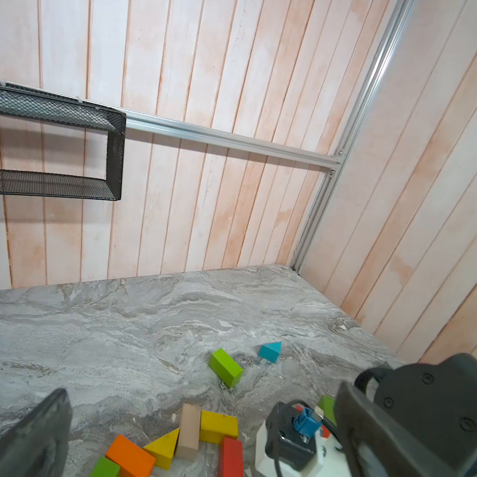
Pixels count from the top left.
Is the yellow brick at <218, 424> sitting left or right of the fingertips?
Answer: right
In the picture from the camera on the wrist, what's the up/down difference between the yellow brick at <218, 424> and the gripper's direction line?
Answer: 0.314 m down
Tell me how much farther the gripper must advance to line up with the yellow brick at <218, 424>.
Answer: 0.178 m
